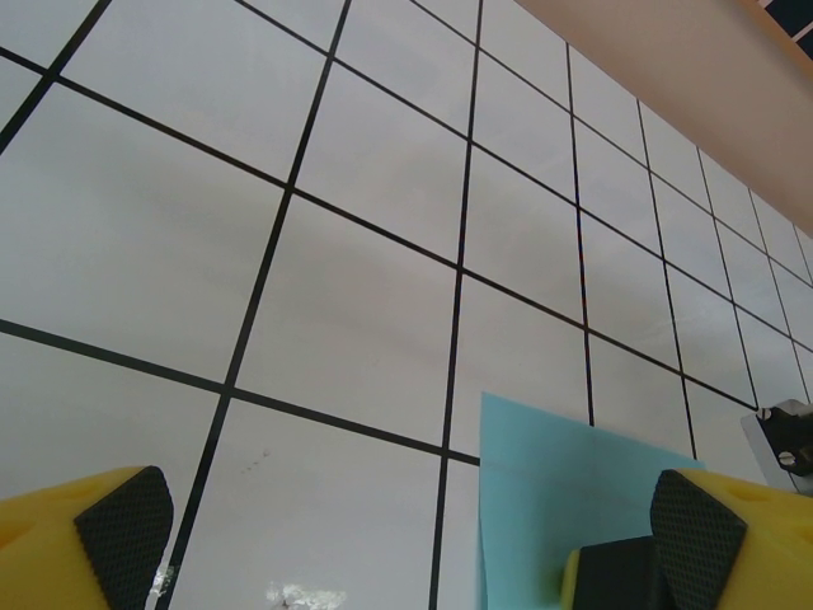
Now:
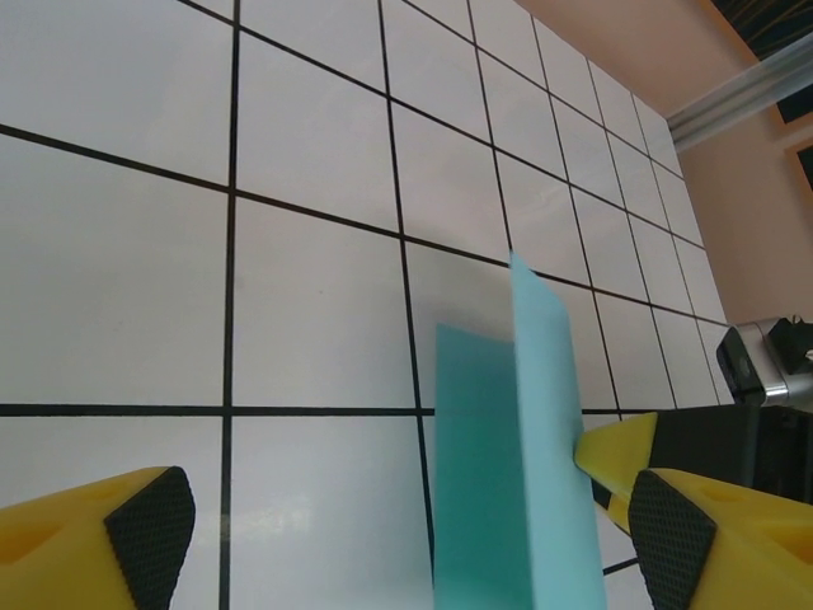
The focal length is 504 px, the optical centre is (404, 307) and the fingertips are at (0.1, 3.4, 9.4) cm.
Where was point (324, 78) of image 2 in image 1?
[528, 186]
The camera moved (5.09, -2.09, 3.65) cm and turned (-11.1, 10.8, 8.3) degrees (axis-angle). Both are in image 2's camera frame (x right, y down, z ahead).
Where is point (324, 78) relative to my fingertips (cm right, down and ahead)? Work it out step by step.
Same point in image 1: (528, 186)
Lens distortion: small
Corrected for the turn = (528, 186) rotated by (11.1, -10.8, -8.3) degrees = (409, 70)
Disparity in x = 409 - 324 = 85 px
Pixels from centre = 409 - 404 = 5 px
Depth = (focal length * move right - pixels from centre * move ahead) / disparity = (504 * 5.09 - 5 * 3.65) / 85 = (2565.36 - 18.25) / 85 = 2547.11 / 85 = 30.0 cm
Right of the camera ≈ -4.8 cm
Down from the camera ≈ -13.8 cm
From the fingertips = (right, down, depth) - fingertips = (-4.8, -13.8, 30.0) - (0.1, 3.4, 9.4) = (-4.9, -17.2, 20.6) cm
Between the fingers? no
